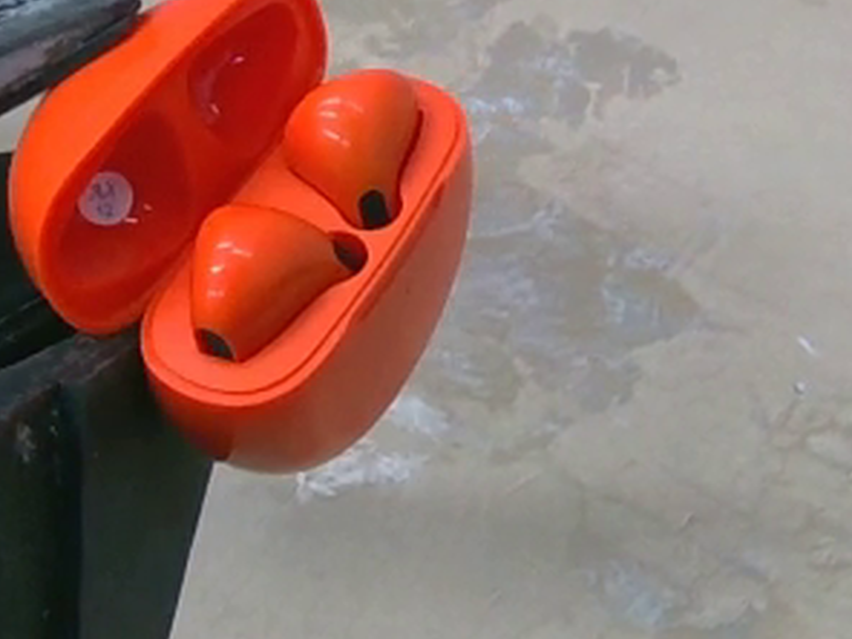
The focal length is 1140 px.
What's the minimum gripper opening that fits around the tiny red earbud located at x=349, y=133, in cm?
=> 1.4 centimeters
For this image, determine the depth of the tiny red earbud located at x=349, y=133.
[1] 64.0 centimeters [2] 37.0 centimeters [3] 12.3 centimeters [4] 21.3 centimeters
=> [3]
